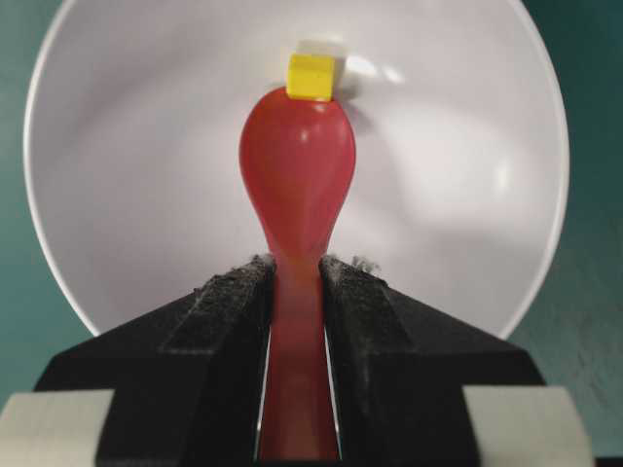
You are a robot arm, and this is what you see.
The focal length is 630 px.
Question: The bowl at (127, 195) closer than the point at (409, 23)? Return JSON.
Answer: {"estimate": false}

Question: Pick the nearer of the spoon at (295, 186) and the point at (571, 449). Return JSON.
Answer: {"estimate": "point at (571, 449)"}

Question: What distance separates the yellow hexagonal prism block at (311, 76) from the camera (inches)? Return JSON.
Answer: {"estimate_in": 7.5}

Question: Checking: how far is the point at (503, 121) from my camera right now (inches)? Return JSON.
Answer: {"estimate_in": 7.2}

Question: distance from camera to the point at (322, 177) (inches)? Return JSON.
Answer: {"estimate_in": 7.2}

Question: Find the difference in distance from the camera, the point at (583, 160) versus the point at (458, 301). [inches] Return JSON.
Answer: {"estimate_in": 1.3}

